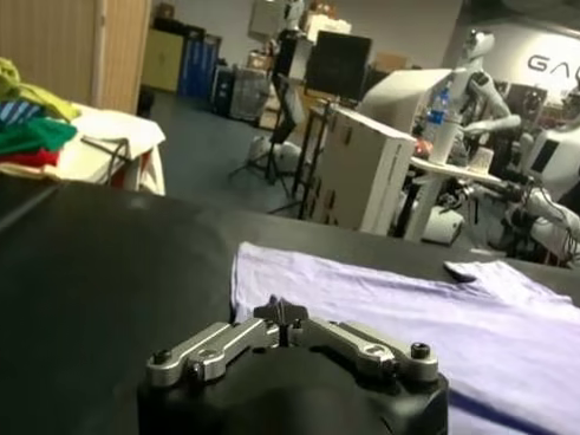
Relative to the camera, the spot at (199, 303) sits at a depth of 15.4 in.
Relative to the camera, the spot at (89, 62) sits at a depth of 72.0 in.
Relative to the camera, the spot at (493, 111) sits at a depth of 109.3 in.
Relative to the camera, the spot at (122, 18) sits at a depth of 77.7 in.
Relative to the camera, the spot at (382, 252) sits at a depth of 24.4 in.
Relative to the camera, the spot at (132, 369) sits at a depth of 11.6 in.
